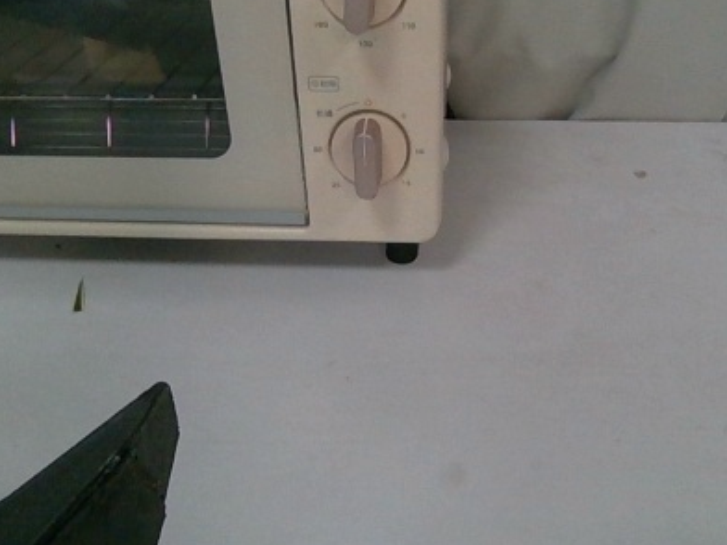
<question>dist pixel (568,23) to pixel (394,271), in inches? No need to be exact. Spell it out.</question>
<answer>Nine inches</answer>
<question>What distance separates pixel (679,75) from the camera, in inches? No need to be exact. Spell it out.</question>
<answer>Twenty inches</answer>
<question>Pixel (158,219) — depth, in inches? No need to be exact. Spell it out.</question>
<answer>Fourteen inches</answer>
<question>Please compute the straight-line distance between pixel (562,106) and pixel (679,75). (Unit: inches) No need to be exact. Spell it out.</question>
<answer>Three inches</answer>
